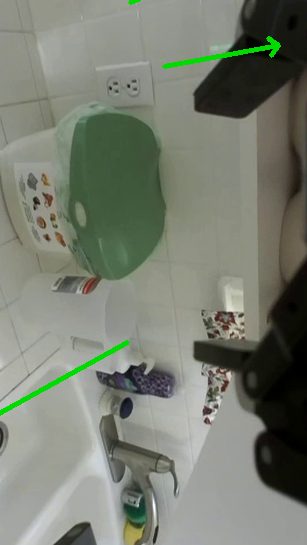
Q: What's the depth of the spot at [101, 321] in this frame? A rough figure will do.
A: approximately 756 mm
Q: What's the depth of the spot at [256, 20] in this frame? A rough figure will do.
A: approximately 119 mm
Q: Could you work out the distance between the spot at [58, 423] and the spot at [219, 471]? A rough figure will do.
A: approximately 871 mm
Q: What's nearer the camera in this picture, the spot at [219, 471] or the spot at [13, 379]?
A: the spot at [219, 471]
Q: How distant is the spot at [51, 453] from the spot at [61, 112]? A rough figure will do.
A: approximately 899 mm
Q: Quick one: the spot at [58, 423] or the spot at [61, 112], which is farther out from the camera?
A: the spot at [58, 423]
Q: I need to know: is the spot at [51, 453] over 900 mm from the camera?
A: yes
